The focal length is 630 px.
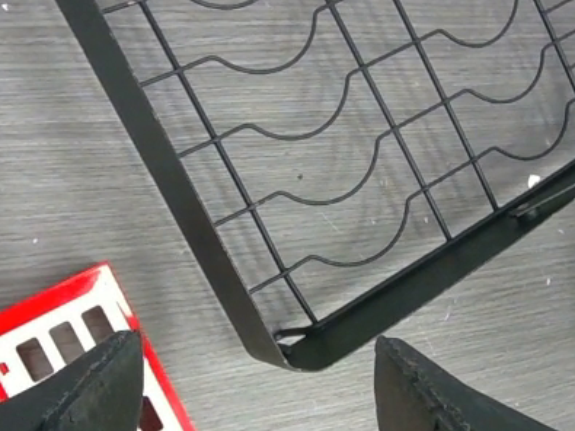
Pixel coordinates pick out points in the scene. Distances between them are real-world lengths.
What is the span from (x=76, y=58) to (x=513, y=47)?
0.848 feet

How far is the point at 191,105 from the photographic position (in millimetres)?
317

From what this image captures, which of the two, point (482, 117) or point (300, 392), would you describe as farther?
point (482, 117)

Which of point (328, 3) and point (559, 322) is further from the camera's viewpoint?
point (559, 322)

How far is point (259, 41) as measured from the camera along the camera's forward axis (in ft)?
1.10

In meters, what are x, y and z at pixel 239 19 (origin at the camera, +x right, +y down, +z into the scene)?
(-0.025, -0.100, 0.332)

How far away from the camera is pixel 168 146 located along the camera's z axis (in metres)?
0.25

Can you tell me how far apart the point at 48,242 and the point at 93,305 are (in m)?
0.05

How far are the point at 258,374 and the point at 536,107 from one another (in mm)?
240

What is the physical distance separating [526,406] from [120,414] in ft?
1.05

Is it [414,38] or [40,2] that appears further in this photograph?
[414,38]

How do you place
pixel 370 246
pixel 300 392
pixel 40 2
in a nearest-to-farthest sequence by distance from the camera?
pixel 40 2
pixel 300 392
pixel 370 246

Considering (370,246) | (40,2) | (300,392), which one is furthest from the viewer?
(370,246)

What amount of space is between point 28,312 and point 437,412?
0.20 metres

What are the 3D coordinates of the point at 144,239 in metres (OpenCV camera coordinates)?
(-0.069, 0.012, 0.300)

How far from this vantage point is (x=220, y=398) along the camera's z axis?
0.30 metres

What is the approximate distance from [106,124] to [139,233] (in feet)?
0.18

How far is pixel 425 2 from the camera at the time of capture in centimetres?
37.7

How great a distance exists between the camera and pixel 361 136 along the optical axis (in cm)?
35.2

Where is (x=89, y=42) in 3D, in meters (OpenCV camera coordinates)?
(-0.085, -0.073, 0.272)

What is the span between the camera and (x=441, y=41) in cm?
37.9

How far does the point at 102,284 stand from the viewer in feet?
0.85

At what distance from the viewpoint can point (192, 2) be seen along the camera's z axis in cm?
31.0
